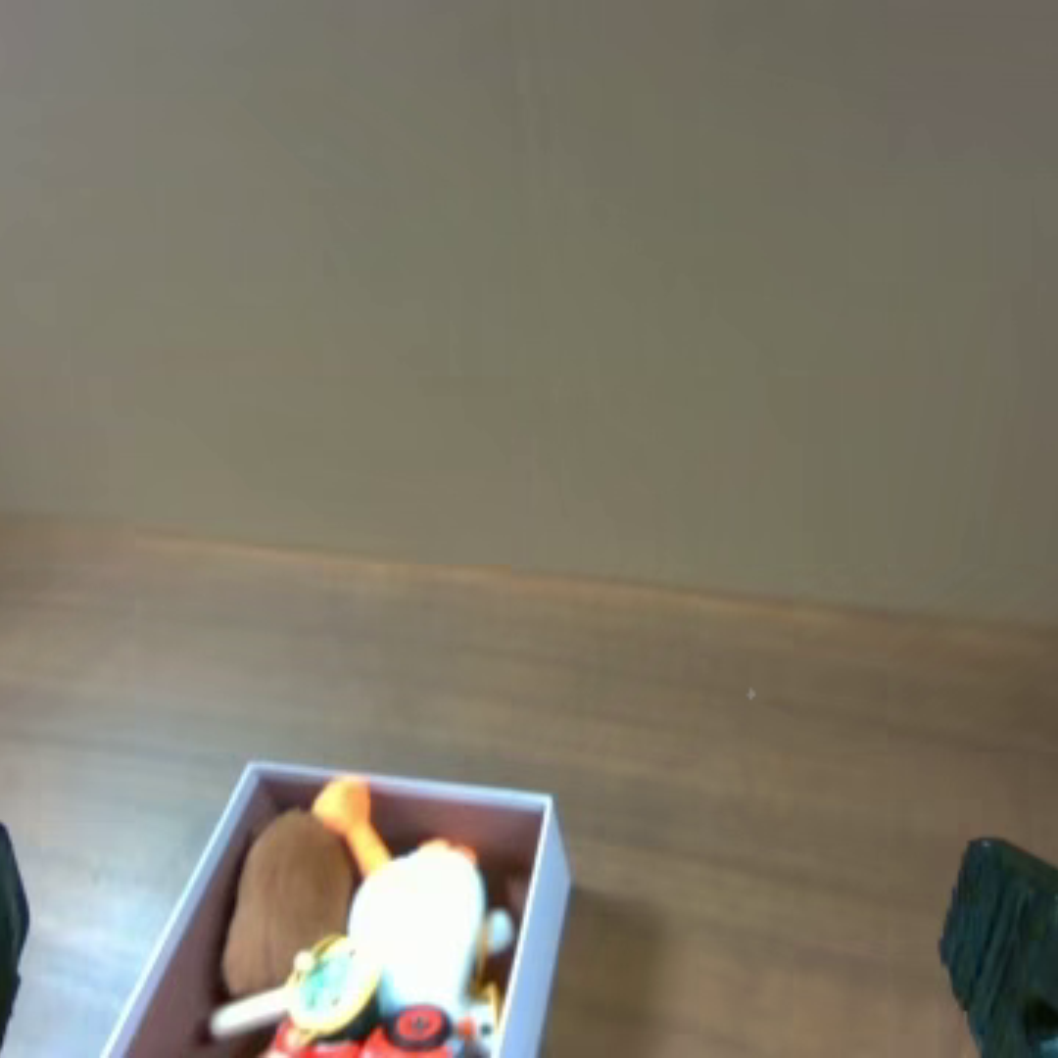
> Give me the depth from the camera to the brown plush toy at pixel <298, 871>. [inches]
20.2 inches
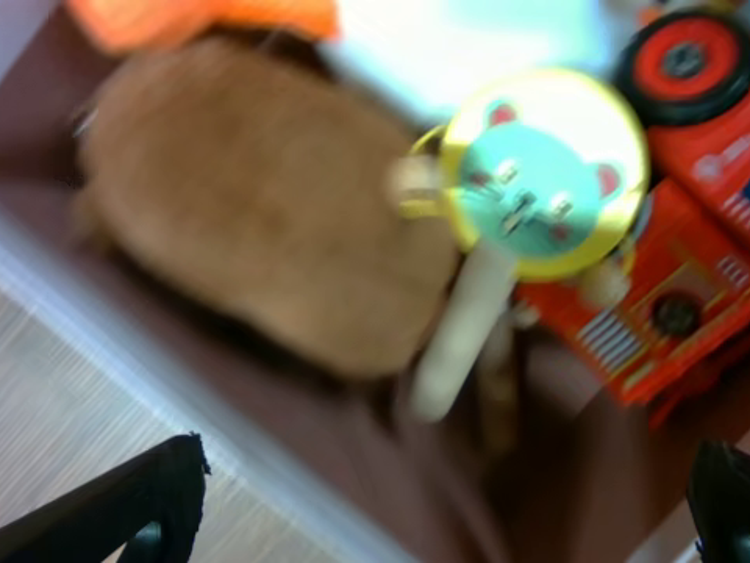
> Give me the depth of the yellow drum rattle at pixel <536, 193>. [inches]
4.8 inches
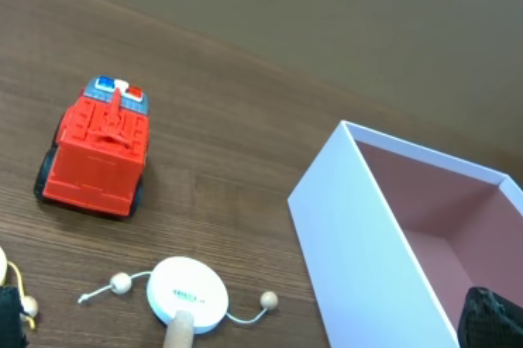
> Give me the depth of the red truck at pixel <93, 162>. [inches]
9.8 inches
